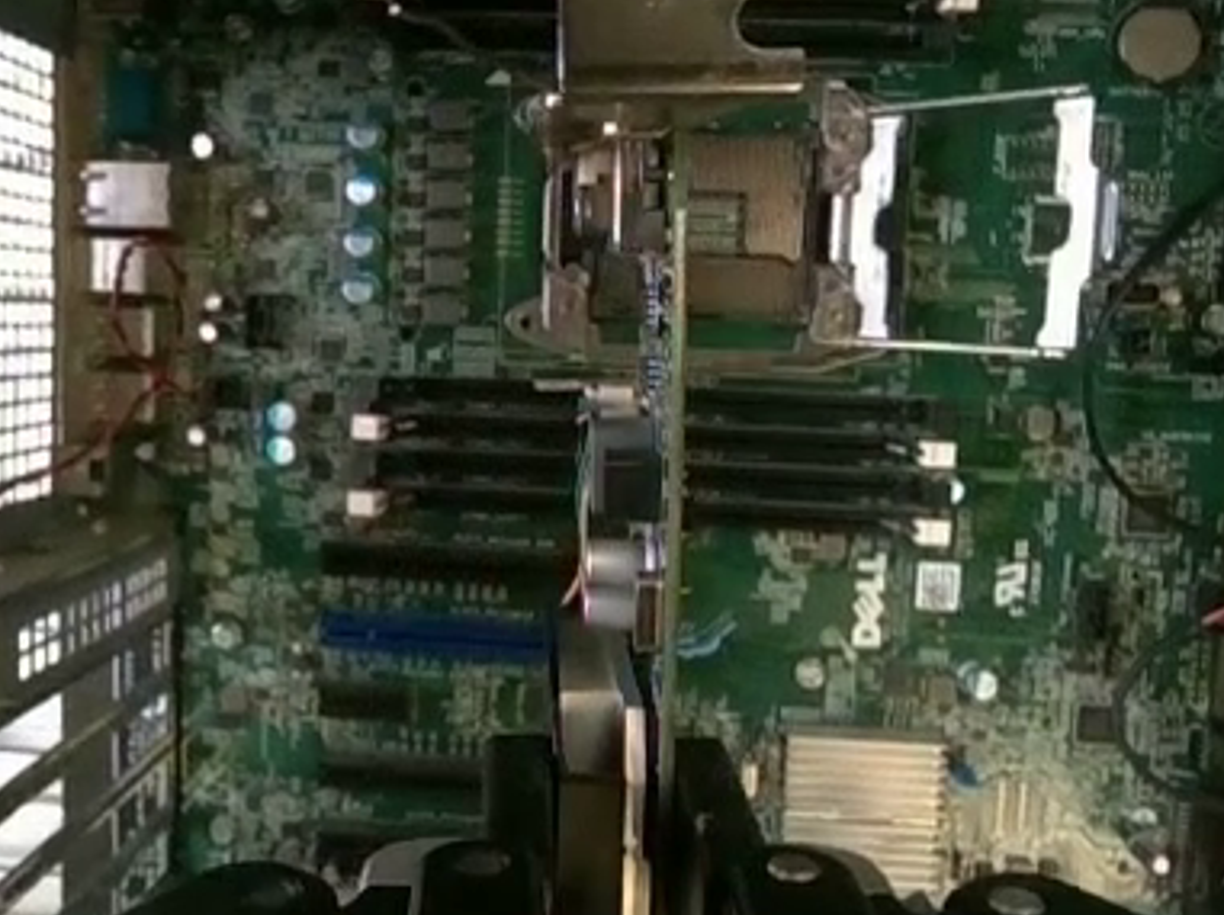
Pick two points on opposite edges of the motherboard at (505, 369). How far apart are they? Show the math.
Real span ≈ 26.5 cm
Edges: (76, 351), (1077, 394)
Span in pixels = √((1077 - 76)² + (394 - 351)²) = 1002 px
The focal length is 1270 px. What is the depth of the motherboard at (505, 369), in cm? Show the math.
Distance from the camera = focal length · real span / span in pixels = 1270 · 26.5 / 1002 = 33.6 cm
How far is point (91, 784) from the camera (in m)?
0.310
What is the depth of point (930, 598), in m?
0.338
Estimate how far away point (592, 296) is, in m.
0.338
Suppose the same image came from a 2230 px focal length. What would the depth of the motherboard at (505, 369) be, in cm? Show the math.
Distance from the camera = focal length · real span / span in pixels = 2230 · 26.5 / 1002 = 59.0 cm
